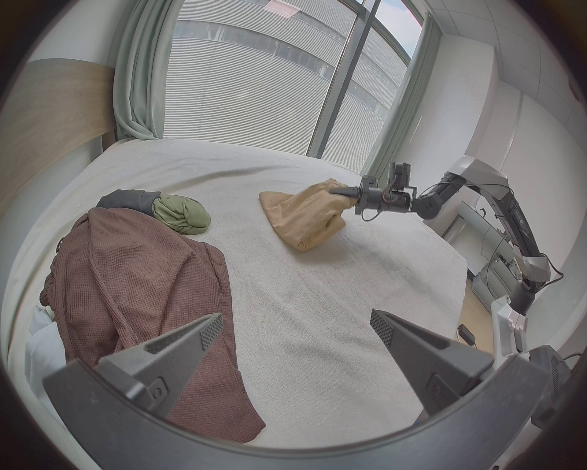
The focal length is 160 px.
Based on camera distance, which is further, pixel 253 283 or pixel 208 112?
pixel 208 112

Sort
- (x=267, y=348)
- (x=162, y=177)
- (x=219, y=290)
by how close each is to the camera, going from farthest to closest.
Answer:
(x=162, y=177) > (x=219, y=290) > (x=267, y=348)

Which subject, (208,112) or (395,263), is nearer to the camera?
(395,263)

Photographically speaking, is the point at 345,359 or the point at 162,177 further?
the point at 162,177

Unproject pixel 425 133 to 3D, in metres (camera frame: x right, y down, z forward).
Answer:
(1.589, -1.227, 1.342)

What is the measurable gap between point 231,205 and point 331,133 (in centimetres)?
139.9

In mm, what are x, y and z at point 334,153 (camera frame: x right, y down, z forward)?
(421, -837, 1494)

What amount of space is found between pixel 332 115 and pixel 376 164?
2.731ft

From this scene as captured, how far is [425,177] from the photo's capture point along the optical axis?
148.0cm

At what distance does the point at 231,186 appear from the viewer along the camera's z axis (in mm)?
470

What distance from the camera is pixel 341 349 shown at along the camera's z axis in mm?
202

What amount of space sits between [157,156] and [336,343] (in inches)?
34.31

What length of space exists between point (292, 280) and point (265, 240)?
10.7 centimetres

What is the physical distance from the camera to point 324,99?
1.150m

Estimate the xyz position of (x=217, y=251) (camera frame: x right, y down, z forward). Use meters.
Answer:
(-0.137, 0.030, 0.268)

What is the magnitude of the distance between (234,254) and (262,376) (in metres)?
0.204

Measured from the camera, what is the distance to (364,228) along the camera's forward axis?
20.61 inches

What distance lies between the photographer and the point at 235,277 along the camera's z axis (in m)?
0.250

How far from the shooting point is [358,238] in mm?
461

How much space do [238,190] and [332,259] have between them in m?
0.341

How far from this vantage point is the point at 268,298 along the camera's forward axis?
24.0cm

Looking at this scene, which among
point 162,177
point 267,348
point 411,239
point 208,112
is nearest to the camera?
point 267,348

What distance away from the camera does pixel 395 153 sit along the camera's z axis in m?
1.639
